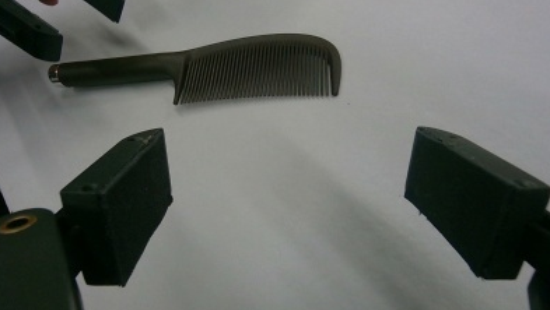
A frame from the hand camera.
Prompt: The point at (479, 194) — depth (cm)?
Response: 7.3 centimetres, roughly.

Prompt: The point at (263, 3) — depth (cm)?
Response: 23.7 centimetres, roughly.

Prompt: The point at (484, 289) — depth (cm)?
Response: 11.4 centimetres, roughly.

